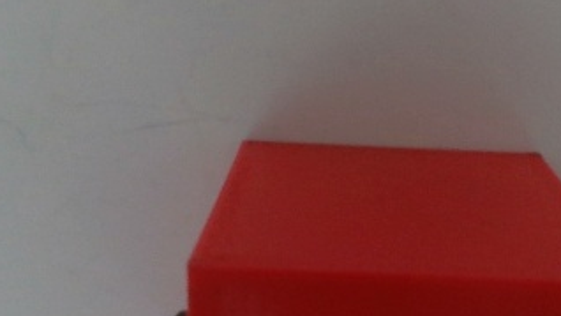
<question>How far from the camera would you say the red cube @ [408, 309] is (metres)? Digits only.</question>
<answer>0.084</answer>
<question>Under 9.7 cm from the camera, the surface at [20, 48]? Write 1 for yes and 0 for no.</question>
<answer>0</answer>
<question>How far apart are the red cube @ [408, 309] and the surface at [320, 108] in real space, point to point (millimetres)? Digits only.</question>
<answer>53</answer>
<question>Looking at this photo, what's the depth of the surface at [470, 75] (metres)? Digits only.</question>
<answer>0.127</answer>
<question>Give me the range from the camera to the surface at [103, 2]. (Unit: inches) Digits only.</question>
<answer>5.0</answer>
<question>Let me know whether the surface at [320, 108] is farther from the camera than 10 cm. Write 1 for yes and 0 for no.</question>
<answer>1</answer>
